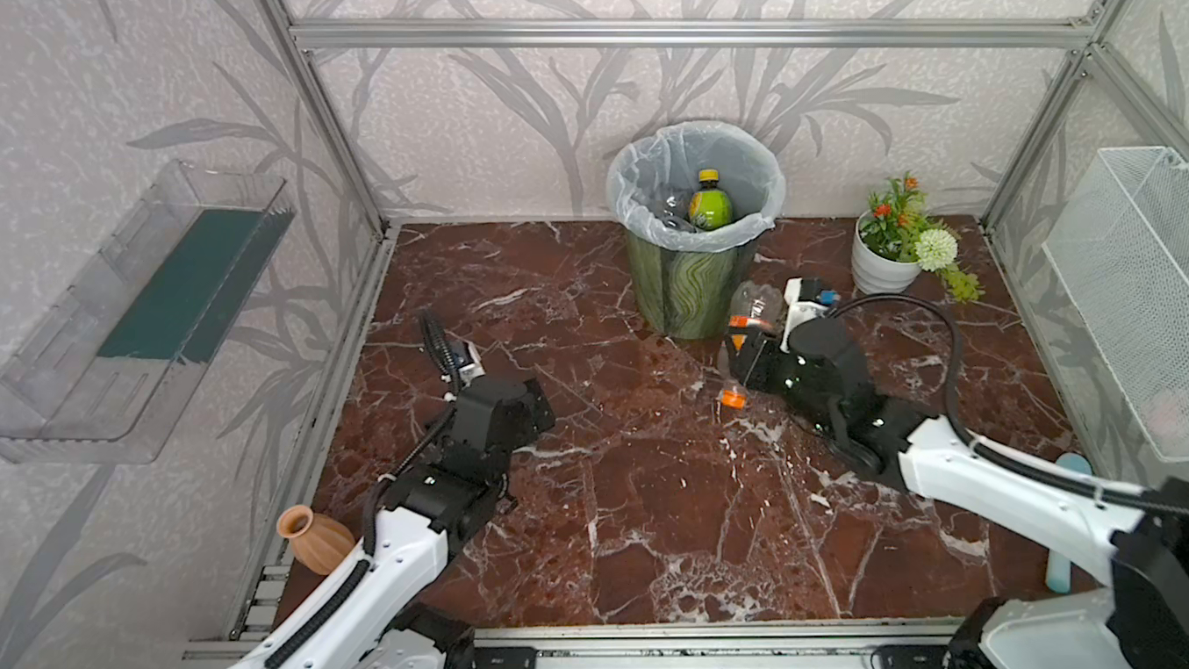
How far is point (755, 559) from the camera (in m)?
0.843
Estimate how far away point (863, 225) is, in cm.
106.0
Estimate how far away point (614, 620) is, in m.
0.802
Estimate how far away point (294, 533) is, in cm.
74.3
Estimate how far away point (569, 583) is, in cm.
82.5
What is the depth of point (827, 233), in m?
1.221
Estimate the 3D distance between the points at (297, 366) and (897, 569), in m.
0.933
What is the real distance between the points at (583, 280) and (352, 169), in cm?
44.7
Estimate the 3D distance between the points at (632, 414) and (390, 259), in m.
0.551
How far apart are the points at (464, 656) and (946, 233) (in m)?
0.848
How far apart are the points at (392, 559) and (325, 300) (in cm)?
70.7
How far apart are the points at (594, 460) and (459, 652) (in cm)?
31.7
